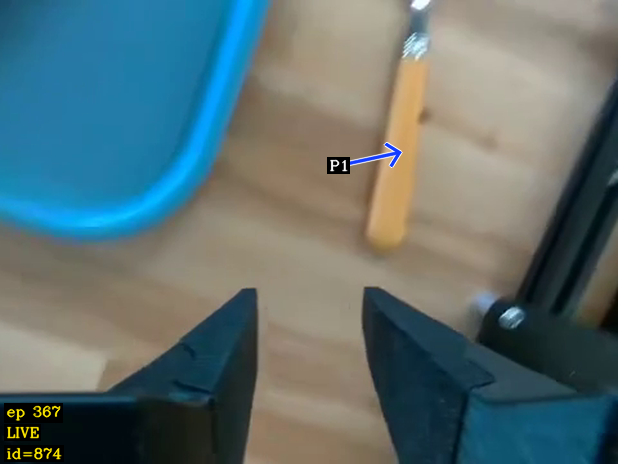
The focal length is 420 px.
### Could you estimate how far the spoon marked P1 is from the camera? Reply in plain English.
Around 21.8 centimetres.

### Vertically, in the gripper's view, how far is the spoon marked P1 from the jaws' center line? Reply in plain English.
Roughly 1.8 centimetres up.

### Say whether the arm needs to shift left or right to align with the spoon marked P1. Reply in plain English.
I'd say right.

